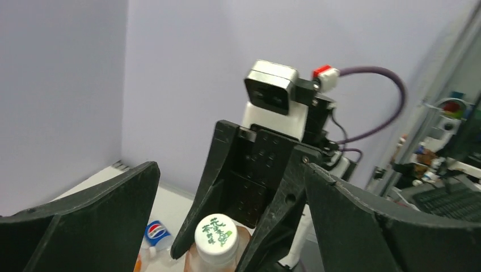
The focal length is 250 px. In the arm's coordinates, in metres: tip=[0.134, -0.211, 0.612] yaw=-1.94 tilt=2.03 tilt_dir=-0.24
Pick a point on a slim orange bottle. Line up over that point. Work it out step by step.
Slim orange bottle: pixel (223, 238)
Going straight down, the gripper lands at: (213, 230)
Gap right in the image ≈ 0.007 m
Gap up in the image ≈ -0.005 m
Image right, in the arm's axes = (cos(yaw), sin(yaw)) = (cos(-1.94), sin(-1.94)) = (-0.361, -0.933)
Image up, in the arm's axes = (-sin(yaw), cos(yaw)) = (0.933, -0.361)
Move = gap right × image right + gap up × image up = 0.007 × (-0.361, -0.933) + (-0.005) × (0.933, -0.361) = (-0.007, -0.005) m
Target = tip + move = (0.134, -0.211) + (-0.007, -0.005) = (0.127, -0.216) m
Distance to move = √((-0.007)² + (-0.005)²) = 0.009 m
Already lined up (within 0.02 m)? 0.009 < 0.02, so yes
